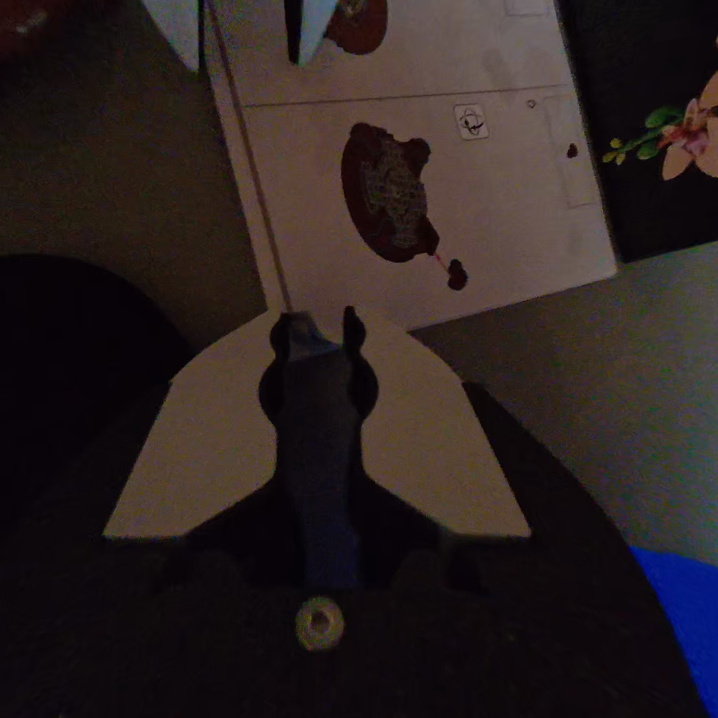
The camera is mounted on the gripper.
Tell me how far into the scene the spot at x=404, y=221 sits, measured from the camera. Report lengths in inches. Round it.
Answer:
About 7 inches from the camera.
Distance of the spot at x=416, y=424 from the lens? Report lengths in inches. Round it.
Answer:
3 inches from the camera.
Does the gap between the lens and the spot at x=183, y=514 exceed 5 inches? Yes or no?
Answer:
No.
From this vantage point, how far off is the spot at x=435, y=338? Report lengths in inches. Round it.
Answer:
Its depth is about 7 inches.
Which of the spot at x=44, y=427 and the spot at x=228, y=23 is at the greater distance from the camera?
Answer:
It would be the spot at x=228, y=23.
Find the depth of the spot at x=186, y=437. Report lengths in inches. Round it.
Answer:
It's 3 inches away.
